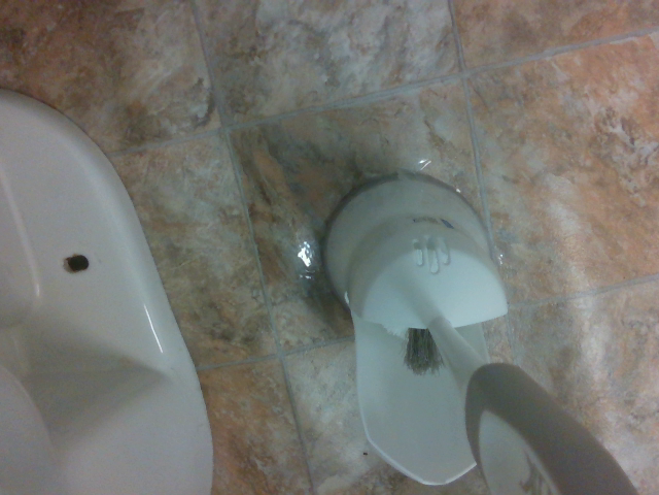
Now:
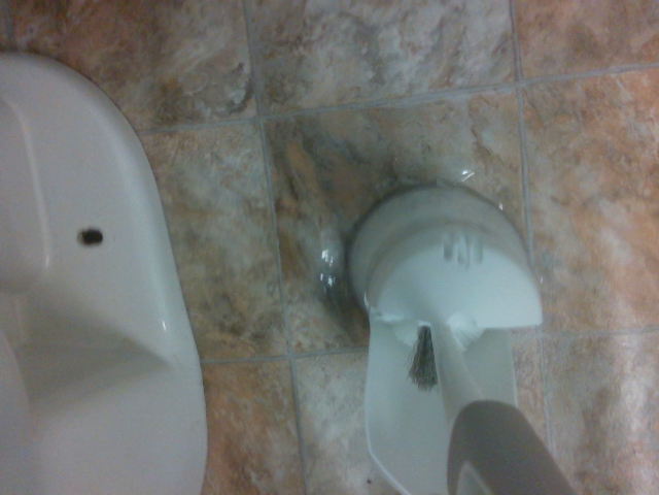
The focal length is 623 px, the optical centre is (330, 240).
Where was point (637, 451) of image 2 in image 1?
[601, 397]
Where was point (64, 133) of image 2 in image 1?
[35, 165]
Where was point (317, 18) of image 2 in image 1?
[268, 27]
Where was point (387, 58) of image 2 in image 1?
[339, 61]
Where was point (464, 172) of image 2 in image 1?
[422, 161]
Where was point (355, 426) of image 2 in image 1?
[347, 406]
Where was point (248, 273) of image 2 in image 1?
[231, 277]
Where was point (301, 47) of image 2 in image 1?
[256, 58]
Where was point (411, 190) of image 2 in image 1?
[375, 183]
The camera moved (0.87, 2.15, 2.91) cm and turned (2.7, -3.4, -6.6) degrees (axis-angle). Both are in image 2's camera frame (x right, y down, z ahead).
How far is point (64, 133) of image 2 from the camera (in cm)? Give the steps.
In image 1: (35, 165)
Lens distortion: small
With the camera's turn undone = (35, 165) rotated by (-2.7, 3.4, 6.6) degrees = (89, 166)
Disparity in y = 166 - 133 = 33 px
Pixels from centre = 166 - 240 = -74 px
Depth = (focal length * move down - pixels from centre * move ahead) / disparity = (623 * 2.15 - (-74) * 2.91) / 33 = (1339.45 - (-215.34)) / 33 = 1554.79 / 33 = 47.1 cm
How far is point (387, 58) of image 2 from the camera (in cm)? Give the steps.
In image 1: (339, 61)
Lens distortion: small
With the camera's turn undone = (339, 61) rotated by (-2.7, 3.4, 6.6) degrees = (394, 96)
Disparity in y = 96 - 58 = 38 px
Pixels from centre = 96 - 240 = -144 px
Depth = (focal length * move down - pixels from centre * move ahead) / disparity = (623 * 2.15 - (-144) * 2.91) / 38 = (1339.45 - (-419.04)) / 38 = 1758.49 / 38 = 46.3 cm
